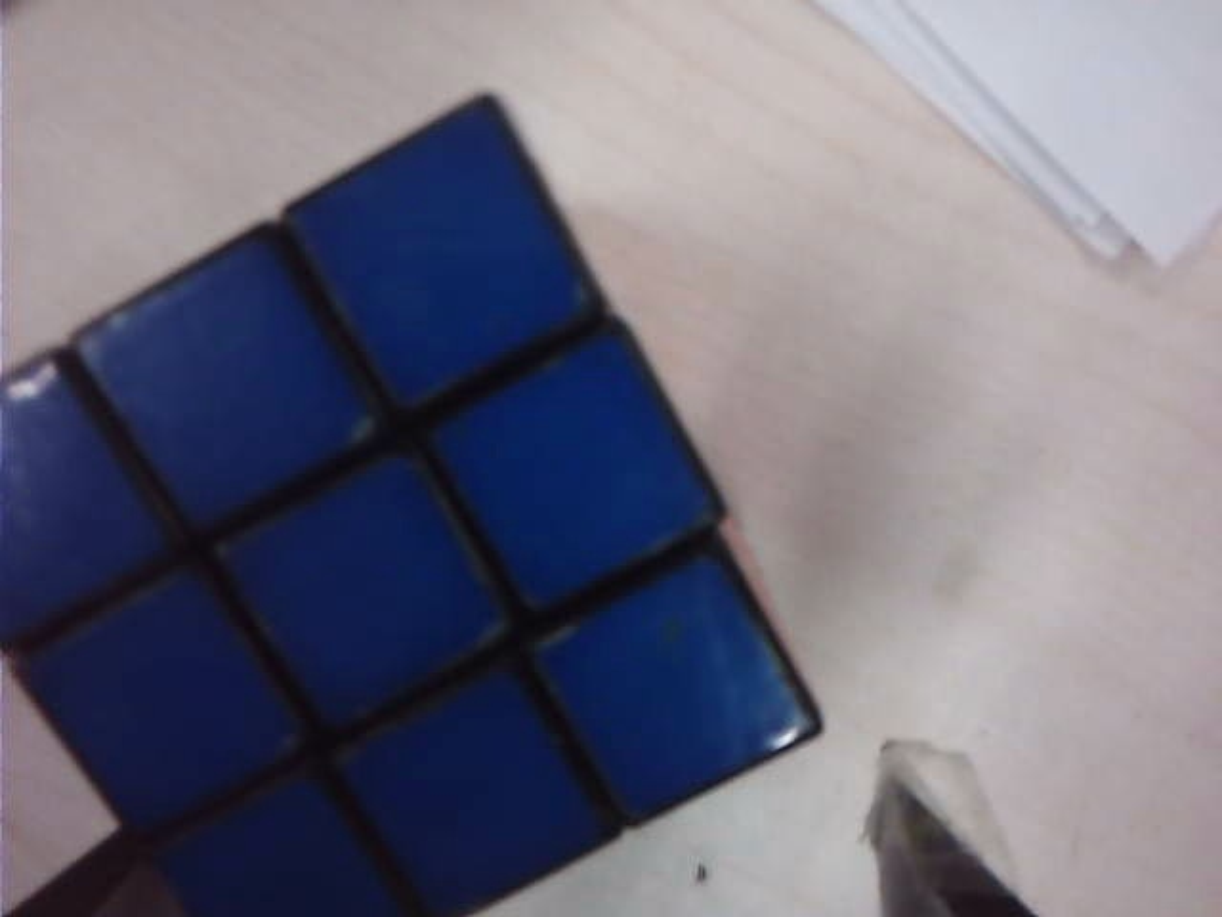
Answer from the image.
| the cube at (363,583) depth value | 6.8 centimeters |
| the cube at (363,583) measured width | 1.7 centimeters |
